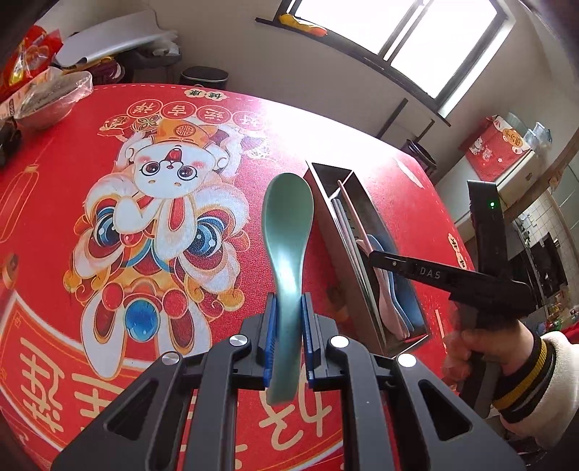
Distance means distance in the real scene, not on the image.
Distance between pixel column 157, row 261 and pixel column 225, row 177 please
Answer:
It's about 0.147 meters.
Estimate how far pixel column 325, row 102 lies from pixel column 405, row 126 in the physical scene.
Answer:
Roughly 0.648 meters.
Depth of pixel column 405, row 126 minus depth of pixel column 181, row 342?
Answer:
Depth difference is 1.135 meters.
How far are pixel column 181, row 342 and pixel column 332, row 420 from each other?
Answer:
About 0.166 meters apart.
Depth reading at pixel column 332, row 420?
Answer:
Roughly 0.168 meters from the viewpoint.
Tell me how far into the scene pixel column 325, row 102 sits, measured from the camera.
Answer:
Close to 1.137 meters.
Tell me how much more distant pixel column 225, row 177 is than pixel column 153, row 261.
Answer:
Roughly 0.093 meters.
